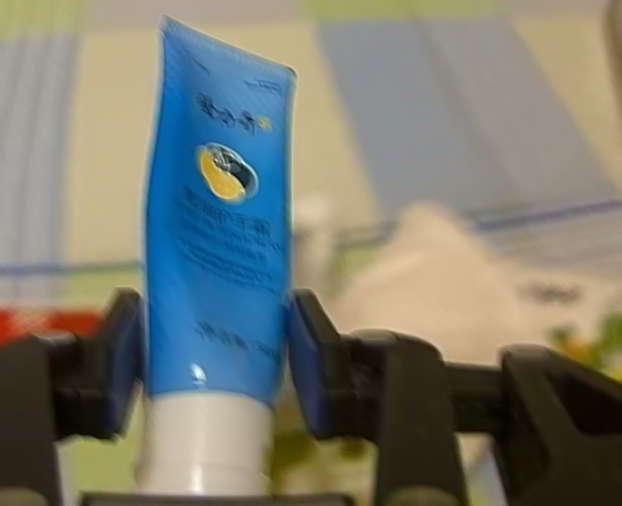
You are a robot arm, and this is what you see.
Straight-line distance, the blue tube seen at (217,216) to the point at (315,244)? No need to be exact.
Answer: I get 12 centimetres.
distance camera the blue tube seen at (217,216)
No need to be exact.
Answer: I'd say 17 centimetres.
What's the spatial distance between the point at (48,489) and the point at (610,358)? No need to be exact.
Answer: Just about 25 centimetres.
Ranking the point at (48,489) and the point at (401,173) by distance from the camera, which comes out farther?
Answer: The point at (401,173), it's more distant.
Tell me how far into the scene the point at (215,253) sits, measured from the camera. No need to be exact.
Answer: Approximately 16 centimetres.
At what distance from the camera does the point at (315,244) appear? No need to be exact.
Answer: I'd say 29 centimetres.
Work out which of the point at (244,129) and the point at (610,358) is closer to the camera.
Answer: The point at (244,129) is closer to the camera.
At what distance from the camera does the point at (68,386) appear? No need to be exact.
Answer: It's roughly 10 centimetres from the lens.
